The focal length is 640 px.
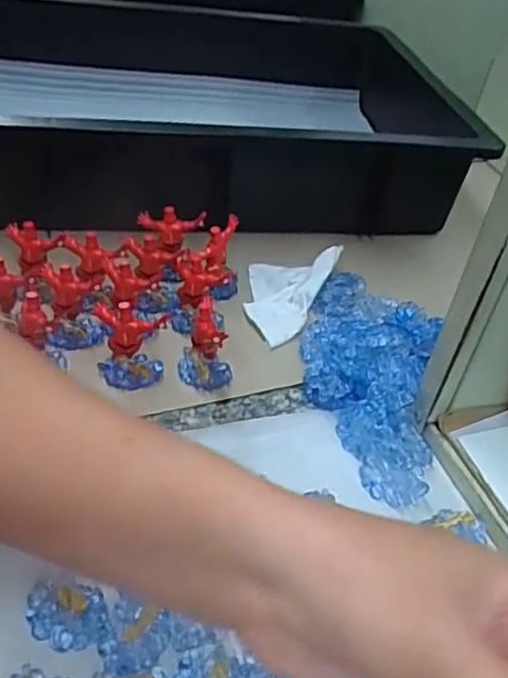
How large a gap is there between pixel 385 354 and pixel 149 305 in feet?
0.547

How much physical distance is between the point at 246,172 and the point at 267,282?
9.0 cm

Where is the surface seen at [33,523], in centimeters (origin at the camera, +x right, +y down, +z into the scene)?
(-7.6, 6.4, 22.0)

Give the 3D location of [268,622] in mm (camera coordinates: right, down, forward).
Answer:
(4, 81, 178)

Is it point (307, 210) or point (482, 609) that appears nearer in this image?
point (482, 609)

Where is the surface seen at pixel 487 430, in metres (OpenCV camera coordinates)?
(0.141, 0.055, 0.379)

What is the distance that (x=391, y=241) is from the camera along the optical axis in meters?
0.558

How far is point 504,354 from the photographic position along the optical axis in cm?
35.8

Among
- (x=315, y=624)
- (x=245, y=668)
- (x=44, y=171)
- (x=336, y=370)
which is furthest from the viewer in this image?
(x=44, y=171)

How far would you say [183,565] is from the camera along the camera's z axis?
0.637 feet

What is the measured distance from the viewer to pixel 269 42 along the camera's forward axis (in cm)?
68.6

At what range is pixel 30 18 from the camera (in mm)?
700

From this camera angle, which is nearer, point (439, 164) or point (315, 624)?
point (315, 624)

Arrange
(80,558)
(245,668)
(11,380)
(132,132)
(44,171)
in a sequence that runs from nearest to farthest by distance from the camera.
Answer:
(80,558), (11,380), (245,668), (132,132), (44,171)

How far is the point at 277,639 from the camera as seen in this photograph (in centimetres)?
17.9

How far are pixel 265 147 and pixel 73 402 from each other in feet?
1.007

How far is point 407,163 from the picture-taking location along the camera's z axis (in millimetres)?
498

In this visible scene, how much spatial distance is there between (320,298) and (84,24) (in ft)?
1.485

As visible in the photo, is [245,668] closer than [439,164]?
Yes

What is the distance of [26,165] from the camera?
1.714 ft

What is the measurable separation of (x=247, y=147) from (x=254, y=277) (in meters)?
0.095

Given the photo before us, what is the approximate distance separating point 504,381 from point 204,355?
7.12 inches

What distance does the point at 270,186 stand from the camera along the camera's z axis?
51.8 cm
